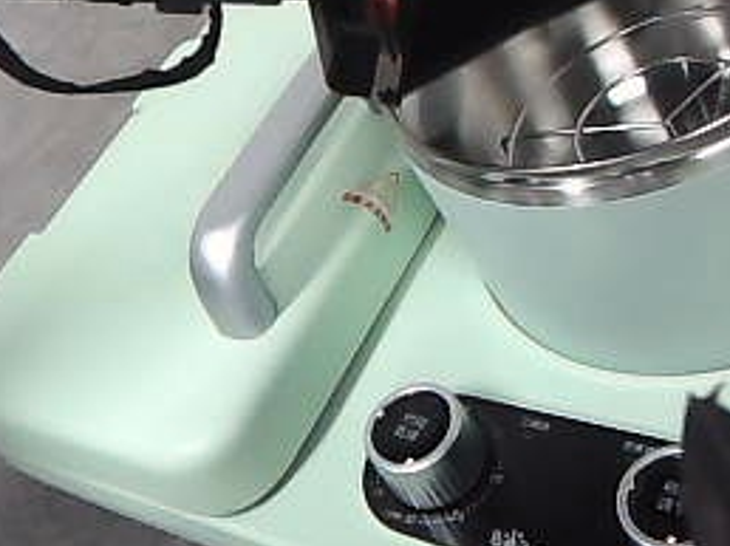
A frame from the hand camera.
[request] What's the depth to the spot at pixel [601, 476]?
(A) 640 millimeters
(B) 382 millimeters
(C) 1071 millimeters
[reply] B
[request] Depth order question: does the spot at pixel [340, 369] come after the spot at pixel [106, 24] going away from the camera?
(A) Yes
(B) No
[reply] B
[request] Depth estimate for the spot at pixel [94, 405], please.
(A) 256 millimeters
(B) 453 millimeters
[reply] B
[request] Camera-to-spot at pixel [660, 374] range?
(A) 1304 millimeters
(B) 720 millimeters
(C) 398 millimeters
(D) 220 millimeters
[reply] C
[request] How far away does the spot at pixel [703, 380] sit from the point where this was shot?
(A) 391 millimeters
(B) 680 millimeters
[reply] A
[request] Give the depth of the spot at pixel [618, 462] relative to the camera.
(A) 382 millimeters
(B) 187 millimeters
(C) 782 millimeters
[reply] A
